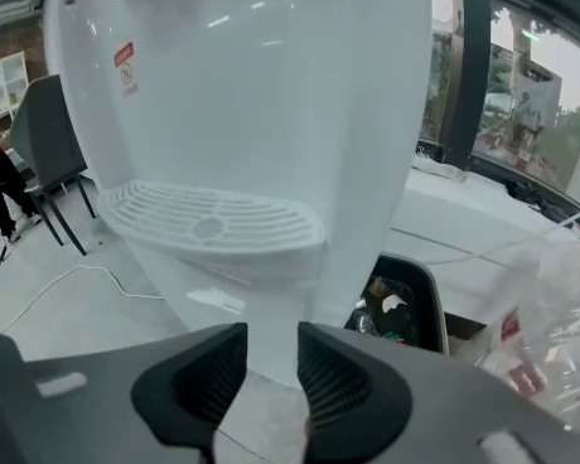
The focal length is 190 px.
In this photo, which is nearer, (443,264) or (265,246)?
(265,246)

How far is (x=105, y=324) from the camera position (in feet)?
1.411

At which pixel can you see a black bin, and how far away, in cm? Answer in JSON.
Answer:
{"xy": [404, 304], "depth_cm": 37.9}

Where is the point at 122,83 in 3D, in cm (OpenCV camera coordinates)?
(-13.7, -12.7, 9.9)

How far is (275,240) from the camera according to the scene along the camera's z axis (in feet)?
0.322

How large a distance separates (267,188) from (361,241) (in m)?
0.064

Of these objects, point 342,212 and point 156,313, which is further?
point 156,313

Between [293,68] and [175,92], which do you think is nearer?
[293,68]

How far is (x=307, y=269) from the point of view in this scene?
0.108 m

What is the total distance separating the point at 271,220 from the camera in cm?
11.0

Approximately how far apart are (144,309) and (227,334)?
639 mm

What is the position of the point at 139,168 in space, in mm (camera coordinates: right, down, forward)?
(-151, -65, 153)

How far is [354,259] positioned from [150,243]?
11.7 centimetres

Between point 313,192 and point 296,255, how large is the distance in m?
0.035

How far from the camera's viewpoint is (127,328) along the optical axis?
0.440 metres

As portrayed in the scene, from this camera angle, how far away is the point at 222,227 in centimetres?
10.5

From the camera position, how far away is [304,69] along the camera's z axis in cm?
6.8

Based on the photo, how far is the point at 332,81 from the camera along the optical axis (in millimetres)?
66
